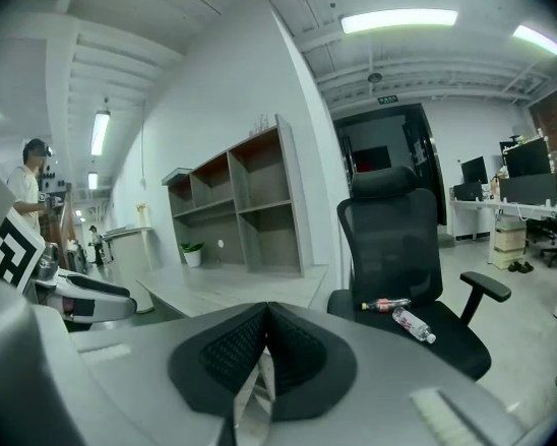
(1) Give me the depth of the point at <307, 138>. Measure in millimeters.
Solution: About 575 mm.
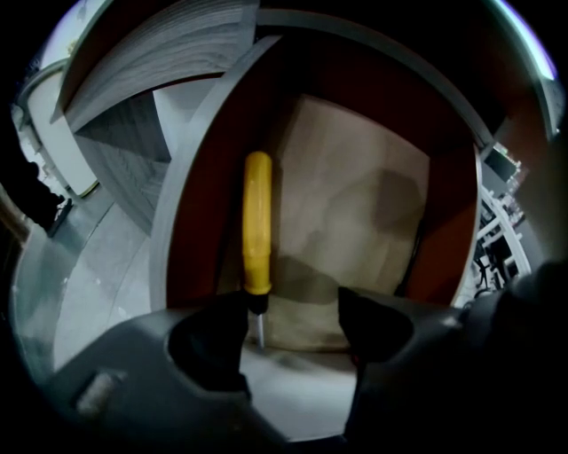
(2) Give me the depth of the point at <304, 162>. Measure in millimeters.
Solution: About 102 mm.
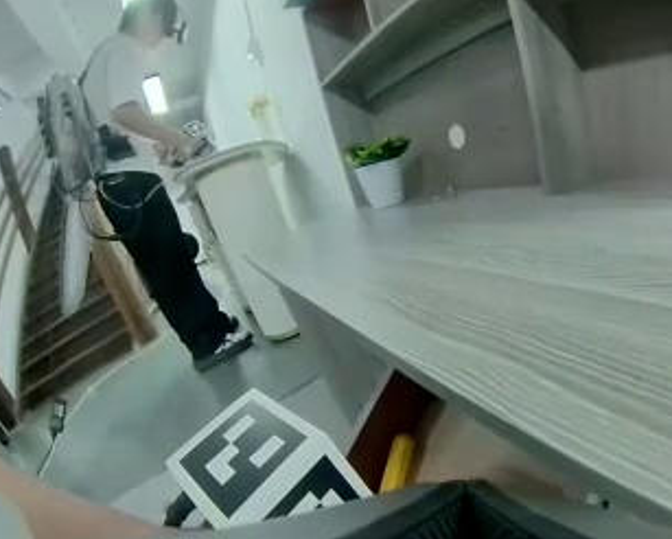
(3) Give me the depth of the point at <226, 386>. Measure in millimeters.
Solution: About 1244 mm.
